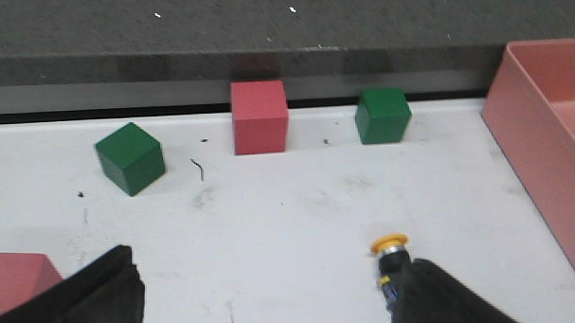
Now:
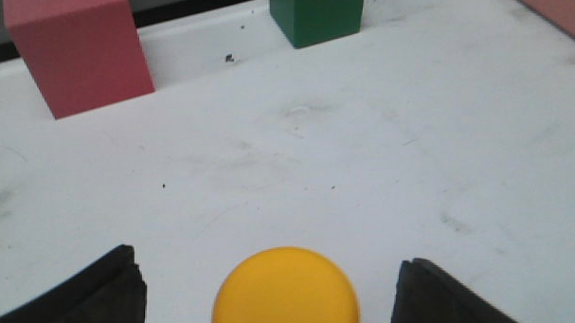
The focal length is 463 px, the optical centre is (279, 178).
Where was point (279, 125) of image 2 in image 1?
[343, 187]
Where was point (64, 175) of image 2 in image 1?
[238, 187]
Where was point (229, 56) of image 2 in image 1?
[326, 140]
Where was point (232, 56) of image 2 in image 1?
[328, 141]
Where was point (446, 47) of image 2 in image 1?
[445, 165]
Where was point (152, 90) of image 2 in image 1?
[283, 151]
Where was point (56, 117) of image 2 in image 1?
[235, 155]
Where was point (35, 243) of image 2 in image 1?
[224, 216]
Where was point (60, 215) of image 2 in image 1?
[235, 206]
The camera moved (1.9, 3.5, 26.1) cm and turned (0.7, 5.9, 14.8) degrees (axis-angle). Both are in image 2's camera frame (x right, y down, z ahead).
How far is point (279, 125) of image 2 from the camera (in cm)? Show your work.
Match in image 1: (343, 187)
Lens distortion: small
Without the rotation = (343, 187) rotated by (-0.7, -5.9, -14.8) degrees = (296, 182)
Disparity in y = 182 - 125 = 57 px
Pixels from centre = 182 - 178 = 4 px
Depth = (focal length * move down - pixels from centre * move ahead) / disparity = (463 * 3.5 - 4 * 26.1) / 57 = (1620.5 - 104.4) / 57 = 1516.1 / 57 = 26.6 cm
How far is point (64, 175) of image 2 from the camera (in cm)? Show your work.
Match in image 1: (238, 187)
Lens distortion: small
Without the rotation = (238, 187) rotated by (-0.7, -5.9, -14.8) degrees = (194, 209)
Disparity in x = 194 - 64 = 130 px
Pixels from centre = 194 - 279 = -85 px
Depth = (focal length * move right - pixels from centre * move ahead) / disparity = (463 * 1.9 - (-85) * 26.1) / 130 = (879.7 - (-2218.5)) / 130 = 3098.2 / 130 = 23.8 cm
